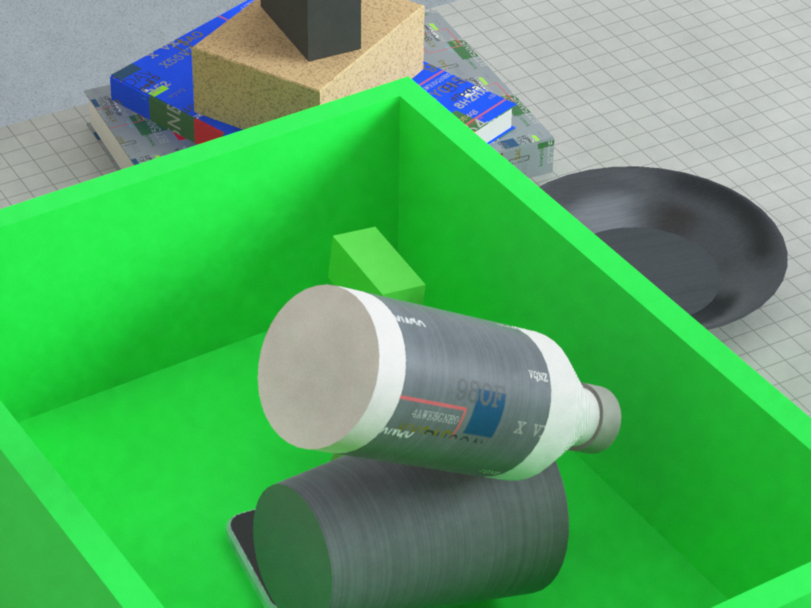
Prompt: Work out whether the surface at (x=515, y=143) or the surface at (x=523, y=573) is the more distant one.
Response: Looks like the surface at (x=515, y=143).

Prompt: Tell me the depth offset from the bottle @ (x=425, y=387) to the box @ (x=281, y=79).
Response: 0.38 m behind.

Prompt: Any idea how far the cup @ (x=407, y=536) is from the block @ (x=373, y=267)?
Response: Close to 0.18 m.

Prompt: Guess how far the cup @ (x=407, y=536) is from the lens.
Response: The cup @ (x=407, y=536) sits about 1.06 m away.

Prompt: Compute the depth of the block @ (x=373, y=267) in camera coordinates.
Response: 1.19 m, roughly.

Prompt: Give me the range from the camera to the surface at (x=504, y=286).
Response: 1.24 m.

